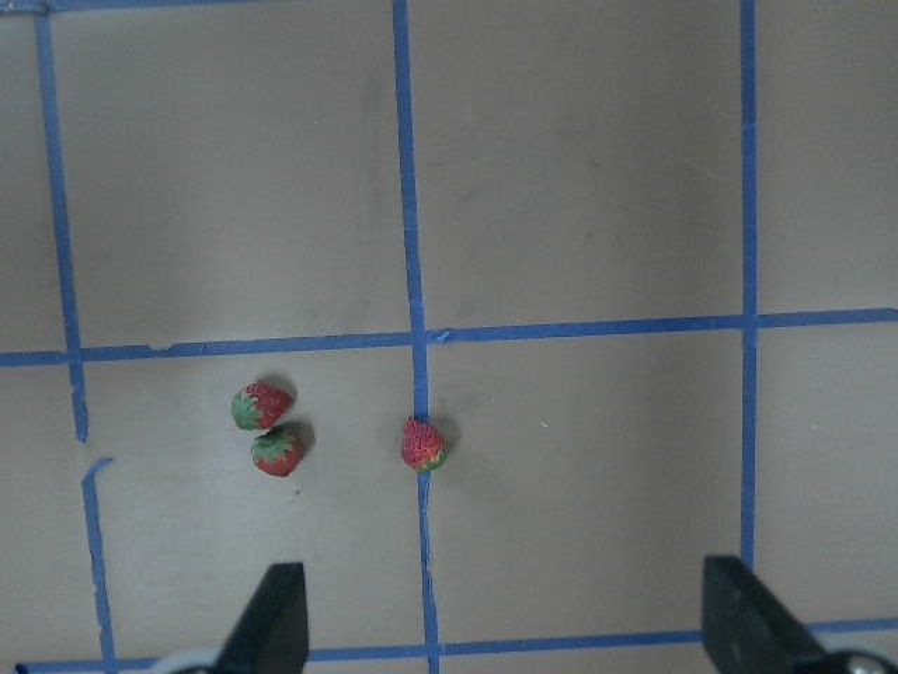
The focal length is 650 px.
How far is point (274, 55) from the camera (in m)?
0.441
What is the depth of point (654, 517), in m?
0.481
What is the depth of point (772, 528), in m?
0.483
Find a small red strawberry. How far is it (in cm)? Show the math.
Location: (423, 441)
Opposite edges: (423, 423), (423, 471)
Size in the image = 471 - 423 = 48 px
Actual size: about 3.3 cm
Distance from the camera = focal length * actual size / size in the image = 650 * 3.3 / 48 = 44.7 cm
